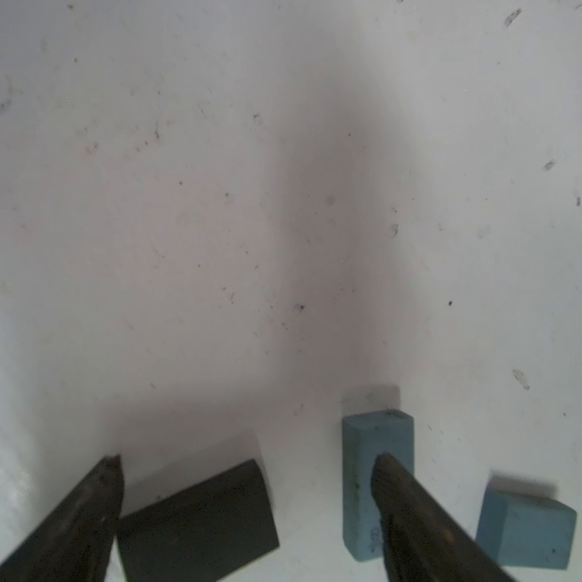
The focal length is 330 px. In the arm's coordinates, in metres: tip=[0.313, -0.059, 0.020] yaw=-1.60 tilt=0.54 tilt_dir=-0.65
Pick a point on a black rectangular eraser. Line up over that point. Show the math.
Black rectangular eraser: at (198, 523)
Where the gripper would land: (231, 447)
Offset right in the picture ≈ -0.013 m
Offset up in the picture ≈ -0.015 m
Picture right, in the arm's axes = (cos(yaw), sin(yaw)) = (cos(-1.60), sin(-1.60)) = (-0.029, -1.000)
Picture up, in the arm's axes = (-sin(yaw), cos(yaw)) = (1.000, -0.029)
Move = offset right × picture right + offset up × picture up = -0.013 × (-0.029, -1.000) + (-0.015) × (1.000, -0.029) = (-0.015, 0.013) m
Target = tip + move = (0.313, -0.059) + (-0.015, 0.013) = (0.298, -0.046) m
Length of the move = √((-0.015)² + 0.013²) = 0.01985 m
Lined up already (within 0.02 m)? 0.01985 < 0.02, so yes
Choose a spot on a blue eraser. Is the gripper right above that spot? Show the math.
Blue eraser: at (376, 444)
Where the gripper would land: (231, 447)
Offset right in the picture ≈ 0.049 m
Offset up in the picture ≈ -0.002 m
Picture right, in the arm's axes = (cos(yaw), sin(yaw)) = (cos(-1.60), sin(-1.60)) = (-0.029, -1.000)
Picture up, in the arm's axes = (-sin(yaw), cos(yaw)) = (1.000, -0.029)
Move = offset right × picture right + offset up × picture up = 0.049 × (-0.029, -1.000) + (-0.002) × (1.000, -0.029) = (-0.003, -0.049) m
Target = tip + move = (0.313, -0.059) + (-0.003, -0.049) = (0.310, -0.108) m
Length of the move = √((-0.003)² + (-0.049)²) = 0.049 m
Lined up (within 0.02 m)? 0.049 ≥ 0.02, so no
